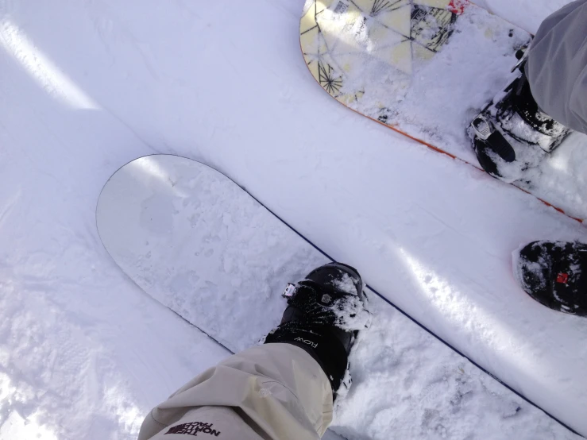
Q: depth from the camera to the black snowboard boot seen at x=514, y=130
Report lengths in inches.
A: 33.9
